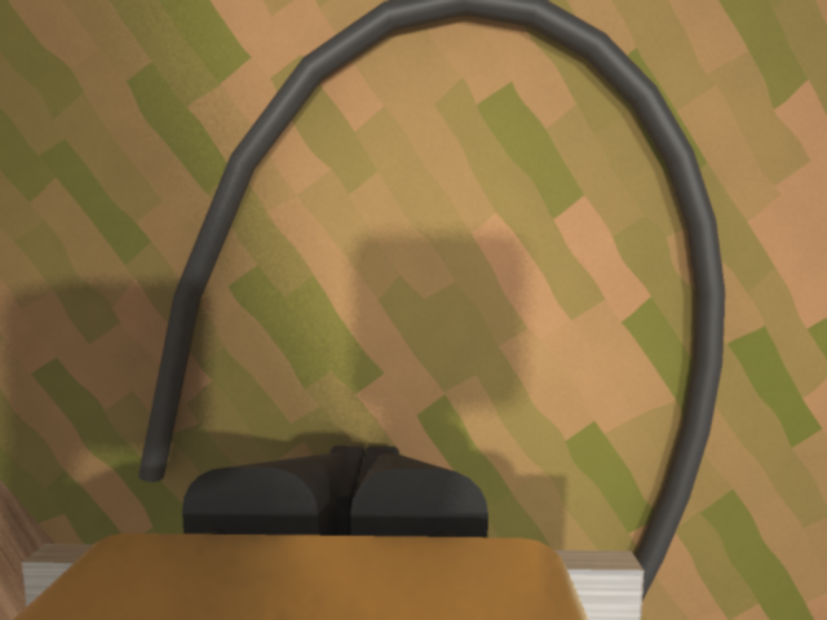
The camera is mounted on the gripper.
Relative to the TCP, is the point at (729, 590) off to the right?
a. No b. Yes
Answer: b
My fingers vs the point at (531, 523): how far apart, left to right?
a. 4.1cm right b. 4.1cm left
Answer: a
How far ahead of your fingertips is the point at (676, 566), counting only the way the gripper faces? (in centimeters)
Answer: 0.5cm
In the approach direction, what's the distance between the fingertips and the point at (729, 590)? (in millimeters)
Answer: 6mm
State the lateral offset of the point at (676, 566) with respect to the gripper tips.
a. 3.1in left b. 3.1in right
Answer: b
